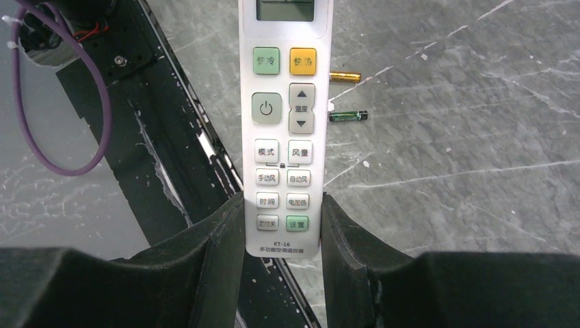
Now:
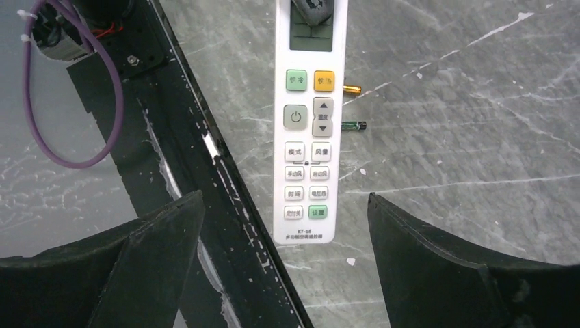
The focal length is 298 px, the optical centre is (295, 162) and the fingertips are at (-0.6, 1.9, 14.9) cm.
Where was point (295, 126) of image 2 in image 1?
[266, 120]
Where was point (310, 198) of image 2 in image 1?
[287, 207]
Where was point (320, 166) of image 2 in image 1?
[299, 169]
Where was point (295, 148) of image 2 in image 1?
[266, 147]
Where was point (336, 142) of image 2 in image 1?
[321, 139]
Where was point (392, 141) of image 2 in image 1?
[397, 129]
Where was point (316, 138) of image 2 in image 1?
[293, 135]
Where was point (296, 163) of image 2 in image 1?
[269, 165]
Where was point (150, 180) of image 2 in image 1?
[147, 183]
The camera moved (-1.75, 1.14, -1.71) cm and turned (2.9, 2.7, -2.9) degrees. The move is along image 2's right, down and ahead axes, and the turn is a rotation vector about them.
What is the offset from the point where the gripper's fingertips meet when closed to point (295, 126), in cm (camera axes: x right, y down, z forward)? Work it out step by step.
Same point in image 1: (266, 120)
Lens distortion: small
Without the rotation = (266, 120) rotated by (-2.9, -2.7, 2.9) degrees = (254, 133)
Shift in x = 254 - 295 = -41 px
Pixels from centre = 254 - 295 = -41 px
Depth = (focal length · move right - pixels from centre · move ahead) / shift = (298 · (-1.75) - (-41) · (-1.71)) / (-41) = (-521.5 - 70.11) / (-41) = -591.61 / (-41) = 14.4 cm
Right of the camera = (x - centre x) · depth / focal length = (295 - 295) · 14.4 / 298 = 0.0 cm
Down from the camera = (y - centre y) · depth / focal length = (126 - 162) · 14.4 / 298 = -1.7 cm
Offset = (right, down, depth) - fingertips = (0.0, -1.7, 14.4) - (-0.6, 1.9, 14.9) = (0.6, -3.6, -0.5) cm
Would the fingertips close on that exact spot? no
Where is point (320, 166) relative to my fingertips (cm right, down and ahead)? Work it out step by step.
Same point in image 1: (299, 169)
Lens distortion: small
Without the rotation = (299, 169) rotated by (-2.9, -2.7, 2.9) degrees = (284, 184)
Shift in x = 284 - 320 = -36 px
Pixels from centre = 284 - 295 = -11 px
Depth = (focal length · move right - pixels from centre · move ahead) / shift = (298 · (-1.75) - (-11) · (-1.71)) / (-36) = (-521.5 - 18.81) / (-36) = -540.31 / (-36) = 15.0 cm
Right of the camera = (x - centre x) · depth / focal length = (320 - 295) · 15.0 / 298 = 1.3 cm
Down from the camera = (y - centre y) · depth / focal length = (166 - 162) · 15.0 / 298 = 0.2 cm
Offset = (right, down, depth) - fingertips = (1.3, 0.2, 15.0) - (-0.6, 1.9, 14.9) = (1.9, -1.7, 0.1) cm
Would the fingertips close on that exact spot? maybe
